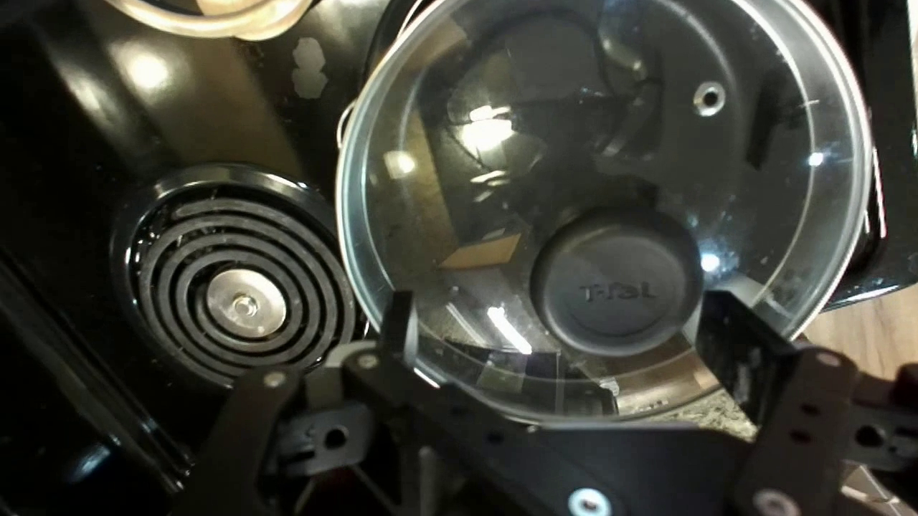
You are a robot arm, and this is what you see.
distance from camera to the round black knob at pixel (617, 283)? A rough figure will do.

Estimated at 16 cm.

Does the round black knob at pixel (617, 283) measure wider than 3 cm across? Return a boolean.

True

